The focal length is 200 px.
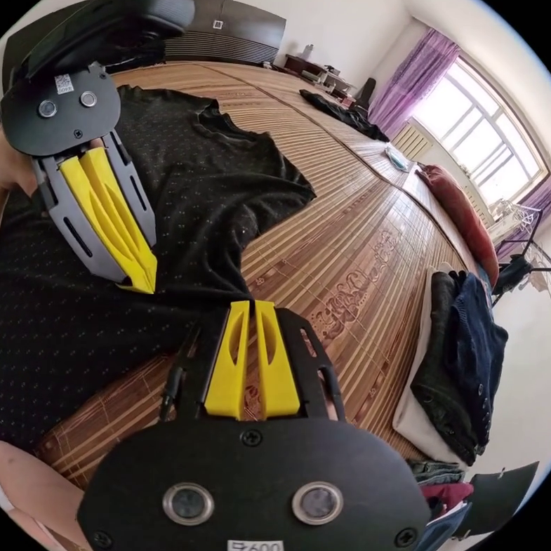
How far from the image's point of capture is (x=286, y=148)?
0.43 meters

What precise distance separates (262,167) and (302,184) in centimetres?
8.5

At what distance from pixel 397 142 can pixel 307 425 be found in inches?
172.89

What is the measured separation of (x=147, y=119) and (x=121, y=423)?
0.56 m

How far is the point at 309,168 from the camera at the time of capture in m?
0.42

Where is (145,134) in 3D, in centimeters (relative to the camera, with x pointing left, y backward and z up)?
(25.4, -28.5, 29.0)

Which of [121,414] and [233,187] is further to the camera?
[233,187]

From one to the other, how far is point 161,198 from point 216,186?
89mm

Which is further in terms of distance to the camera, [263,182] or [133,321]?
[263,182]

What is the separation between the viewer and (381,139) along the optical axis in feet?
3.27

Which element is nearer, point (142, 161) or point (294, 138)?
point (142, 161)

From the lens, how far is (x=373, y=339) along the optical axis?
0.25 m

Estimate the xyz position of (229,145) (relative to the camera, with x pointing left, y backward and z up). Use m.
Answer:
(0.090, -0.352, 0.269)

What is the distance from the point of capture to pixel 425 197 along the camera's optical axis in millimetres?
666

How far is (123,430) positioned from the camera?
0.12 m

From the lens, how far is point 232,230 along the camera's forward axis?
0.26 meters

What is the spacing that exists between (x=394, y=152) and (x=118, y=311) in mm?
1381

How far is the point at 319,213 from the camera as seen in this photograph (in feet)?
1.17

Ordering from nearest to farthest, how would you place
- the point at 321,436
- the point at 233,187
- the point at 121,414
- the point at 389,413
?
the point at 321,436 → the point at 121,414 → the point at 389,413 → the point at 233,187

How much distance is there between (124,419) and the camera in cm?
12.3

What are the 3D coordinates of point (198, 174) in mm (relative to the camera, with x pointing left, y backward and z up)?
(123, -287, 168)

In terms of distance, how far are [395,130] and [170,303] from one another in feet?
14.20

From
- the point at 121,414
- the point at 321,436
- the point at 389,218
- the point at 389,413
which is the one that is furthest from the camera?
the point at 389,218
